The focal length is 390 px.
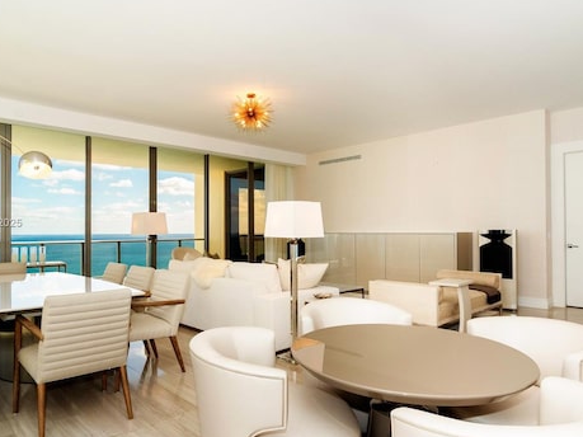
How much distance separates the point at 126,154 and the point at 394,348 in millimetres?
5871

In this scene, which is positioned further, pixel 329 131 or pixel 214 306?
pixel 329 131

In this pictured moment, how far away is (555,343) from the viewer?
6.43 feet

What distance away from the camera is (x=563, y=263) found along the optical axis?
5812 mm

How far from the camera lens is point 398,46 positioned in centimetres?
359

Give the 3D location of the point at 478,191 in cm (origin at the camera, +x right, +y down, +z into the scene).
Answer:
(290, -42, 628)

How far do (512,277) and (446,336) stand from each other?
167 inches

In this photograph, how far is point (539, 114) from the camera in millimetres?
5705

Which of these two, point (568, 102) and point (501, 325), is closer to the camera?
point (501, 325)

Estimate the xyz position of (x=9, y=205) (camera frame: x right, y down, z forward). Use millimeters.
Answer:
(-3870, -183, 5041)

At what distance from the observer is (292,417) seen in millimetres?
1579

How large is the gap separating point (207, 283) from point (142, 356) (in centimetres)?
95

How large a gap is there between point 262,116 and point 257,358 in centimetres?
352

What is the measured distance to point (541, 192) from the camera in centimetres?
569

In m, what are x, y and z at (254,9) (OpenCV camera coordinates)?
(-0.28, -1.56, 2.90)

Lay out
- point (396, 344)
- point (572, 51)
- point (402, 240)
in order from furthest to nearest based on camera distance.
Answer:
point (402, 240)
point (572, 51)
point (396, 344)

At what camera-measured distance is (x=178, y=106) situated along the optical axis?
200 inches

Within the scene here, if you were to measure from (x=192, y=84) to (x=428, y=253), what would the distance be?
14.0 feet

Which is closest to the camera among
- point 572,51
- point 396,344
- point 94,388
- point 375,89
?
point 396,344

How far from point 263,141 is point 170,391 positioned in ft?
17.7

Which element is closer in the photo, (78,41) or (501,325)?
(501,325)

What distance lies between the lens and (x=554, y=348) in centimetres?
196

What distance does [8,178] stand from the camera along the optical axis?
5030 millimetres
